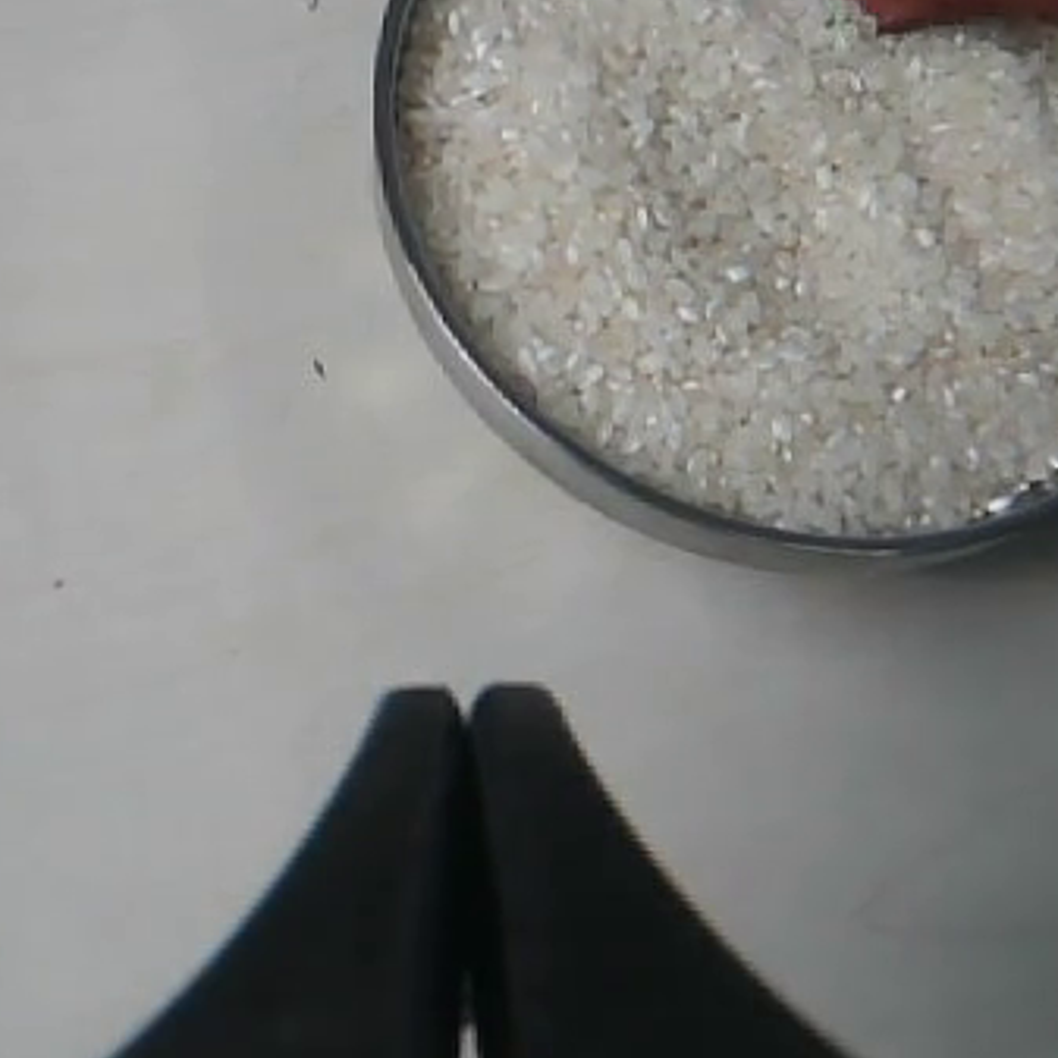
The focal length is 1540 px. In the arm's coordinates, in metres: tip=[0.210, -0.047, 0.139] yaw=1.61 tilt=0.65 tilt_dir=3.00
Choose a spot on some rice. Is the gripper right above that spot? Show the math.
Rice: at (798, 249)
Spot straight below the gripper: (332, 826)
Gap right in the image: about 0.067 m
Gap up in the image: about 0.087 m
Image right, in the arm's axes = (cos(yaw), sin(yaw)) = (cos(1.61), sin(1.61)) = (-0.039, 0.999)
Image up, in the arm's axes = (-sin(yaw), cos(yaw)) = (-0.999, -0.039)
Move = gap right * image right + gap up * image up = 0.067 * (-0.039, 0.999) + 0.087 * (-0.999, -0.039) = (-0.090, 0.064) m
Goal = tip + move = (0.210, -0.047) + (-0.090, 0.064) = (0.120, 0.017) m
Distance to move = sqrt((-0.090)^2 + 0.064^2) = 0.110 m
Lined up (within 0.02 m)? 0.110 >= 0.02, so no
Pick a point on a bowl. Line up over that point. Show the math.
Bowl: at (394, 120)
Spot straight below the gripper: (332, 826)
Gap right in the image: about 0.003 m
Gap up in the image: about 0.102 m
Image right, in the arm's axes = (cos(yaw), sin(yaw)) = (cos(1.61), sin(1.61)) = (-0.039, 0.999)
Image up, in the arm's axes = (-sin(yaw), cos(yaw)) = (-0.999, -0.039)
Move = gap right * image right + gap up * image up = 0.003 * (-0.039, 0.999) + 0.102 * (-0.999, -0.039) = (-0.102, -0.001) m
Goal = tip + move = (0.210, -0.047) + (-0.102, -0.001) = (0.108, -0.048) m
Distance to move = sqrt((-0.102)^2 + (-0.001)^2) = 0.102 m
Lined up to begin with (within 0.02 m)? 0.102 >= 0.02, so no
